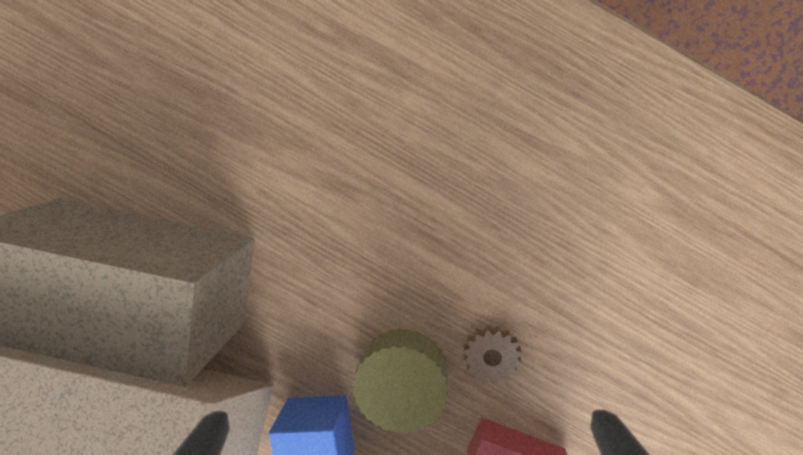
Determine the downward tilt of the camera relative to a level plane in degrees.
74

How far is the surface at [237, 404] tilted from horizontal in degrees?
90

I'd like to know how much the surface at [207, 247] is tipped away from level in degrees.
90

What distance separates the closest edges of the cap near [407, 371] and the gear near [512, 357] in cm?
1.0

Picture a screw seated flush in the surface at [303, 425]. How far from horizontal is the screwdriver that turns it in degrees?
0

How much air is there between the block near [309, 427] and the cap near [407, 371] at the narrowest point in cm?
1.2

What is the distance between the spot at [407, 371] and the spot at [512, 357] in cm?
5.8

